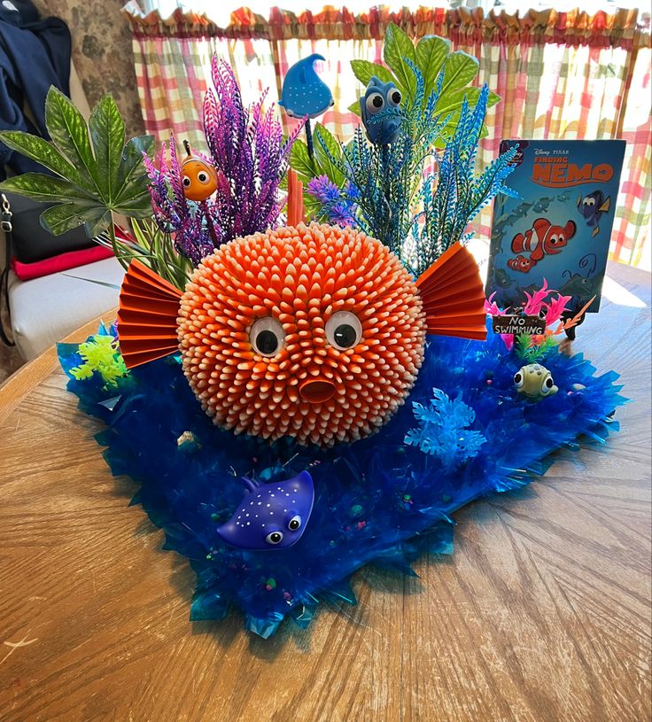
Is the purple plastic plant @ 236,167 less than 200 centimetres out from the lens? Yes.
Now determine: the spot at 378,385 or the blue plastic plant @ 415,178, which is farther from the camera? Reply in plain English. When the spot at 378,385 and the blue plastic plant @ 415,178 are compared by camera distance, the farther is the blue plastic plant @ 415,178.
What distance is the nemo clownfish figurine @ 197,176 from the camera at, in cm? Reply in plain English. The z-distance from the camera to the nemo clownfish figurine @ 197,176 is 91.9 centimetres.
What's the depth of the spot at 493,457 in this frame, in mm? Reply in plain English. The spot at 493,457 sits 882 millimetres from the camera.
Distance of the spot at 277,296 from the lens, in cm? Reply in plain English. In camera coordinates, the spot at 277,296 has a depth of 78.8 centimetres.
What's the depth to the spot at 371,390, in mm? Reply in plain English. In camera coordinates, the spot at 371,390 has a depth of 817 millimetres.
